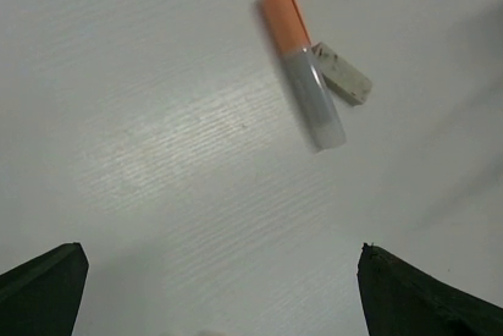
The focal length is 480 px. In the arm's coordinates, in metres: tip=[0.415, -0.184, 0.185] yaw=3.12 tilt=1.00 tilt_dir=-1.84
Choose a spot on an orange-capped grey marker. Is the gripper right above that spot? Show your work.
Orange-capped grey marker: pixel (278, 5)
Where the gripper would land: (133, 245)
Offset right in the picture ≈ 0.094 m
Offset up in the picture ≈ 0.163 m
Picture right, in the arm's axes = (cos(yaw), sin(yaw)) = (cos(3.12), sin(3.12)) = (-1.000, 0.022)
Picture up, in the arm's axes = (-sin(yaw), cos(yaw)) = (-0.022, -1.000)
Move = offset right × picture right + offset up × picture up = 0.094 × (-1.000, 0.022) + 0.163 × (-0.022, -1.000) = (-0.098, -0.161) m
New position = tip + move = (0.415, -0.184) + (-0.098, -0.161) = (0.317, -0.345) m
Length of the move = √((-0.098)² + (-0.161)²) = 0.188 m
Lined up (within 0.02 m)? 0.188 ≥ 0.02, so no
